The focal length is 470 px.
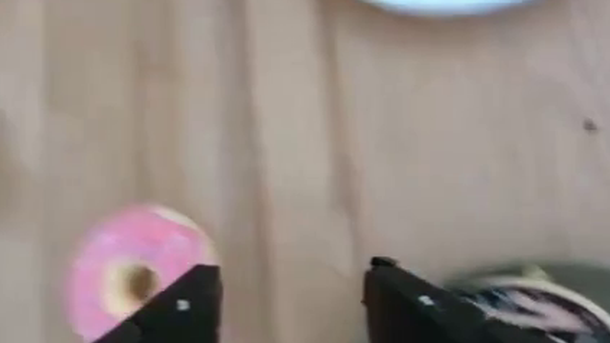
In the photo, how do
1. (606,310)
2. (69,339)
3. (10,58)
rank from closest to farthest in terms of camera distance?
(606,310), (69,339), (10,58)

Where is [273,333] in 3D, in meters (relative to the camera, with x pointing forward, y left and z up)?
(0.237, 0.017, -0.084)

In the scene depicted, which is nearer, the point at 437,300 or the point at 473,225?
the point at 437,300

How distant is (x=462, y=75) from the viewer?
253mm

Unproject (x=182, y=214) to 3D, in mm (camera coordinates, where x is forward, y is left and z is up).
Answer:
(257, 70, -24)

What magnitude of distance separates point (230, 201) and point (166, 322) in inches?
7.41

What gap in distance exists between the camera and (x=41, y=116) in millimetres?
286

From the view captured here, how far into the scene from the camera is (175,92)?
0.903 ft

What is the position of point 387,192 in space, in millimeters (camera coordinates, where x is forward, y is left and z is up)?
(245, -41, -11)

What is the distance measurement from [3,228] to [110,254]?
10.1cm

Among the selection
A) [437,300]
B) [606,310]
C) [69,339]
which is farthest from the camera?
[69,339]

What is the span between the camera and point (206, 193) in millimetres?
258

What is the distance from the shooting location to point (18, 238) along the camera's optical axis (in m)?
0.269

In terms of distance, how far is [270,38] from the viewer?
0.274 metres

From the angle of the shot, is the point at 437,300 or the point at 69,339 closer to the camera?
the point at 437,300

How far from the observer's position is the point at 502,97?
9.77 inches

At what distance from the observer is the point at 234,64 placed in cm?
27.4

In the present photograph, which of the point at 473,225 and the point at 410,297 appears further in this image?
the point at 473,225

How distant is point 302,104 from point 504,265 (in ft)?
0.423

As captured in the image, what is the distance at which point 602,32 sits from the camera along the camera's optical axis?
0.816 feet

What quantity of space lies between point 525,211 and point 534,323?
52mm

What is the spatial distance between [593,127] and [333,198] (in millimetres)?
126

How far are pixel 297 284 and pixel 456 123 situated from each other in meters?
0.115
